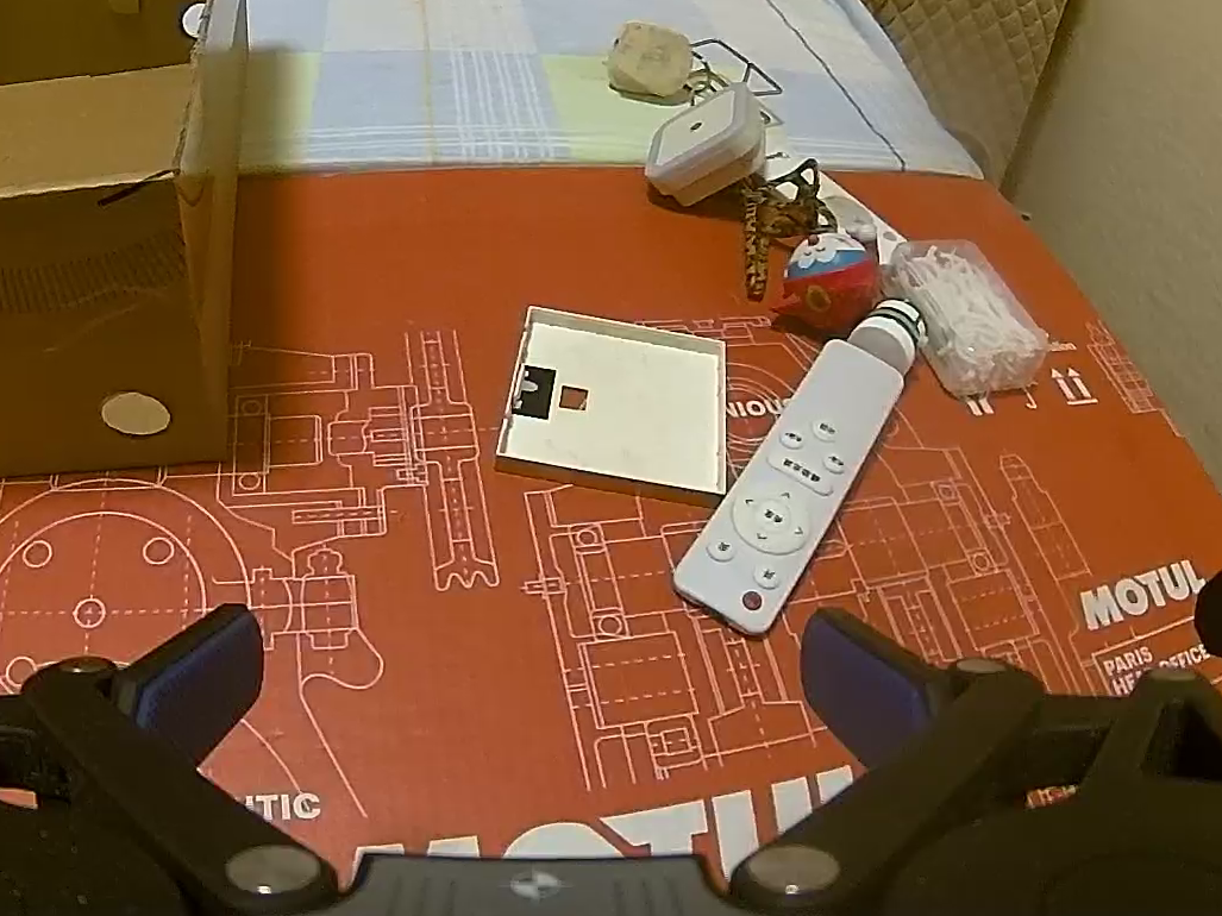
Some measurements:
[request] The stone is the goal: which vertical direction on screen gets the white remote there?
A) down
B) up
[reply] B)
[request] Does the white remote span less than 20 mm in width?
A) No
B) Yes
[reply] A)
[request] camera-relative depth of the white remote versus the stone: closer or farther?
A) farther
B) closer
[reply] B)
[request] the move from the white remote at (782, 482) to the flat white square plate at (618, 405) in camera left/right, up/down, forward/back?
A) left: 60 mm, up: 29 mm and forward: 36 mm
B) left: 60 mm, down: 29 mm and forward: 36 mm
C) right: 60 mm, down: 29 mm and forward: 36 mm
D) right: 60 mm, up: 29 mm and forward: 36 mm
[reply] A)
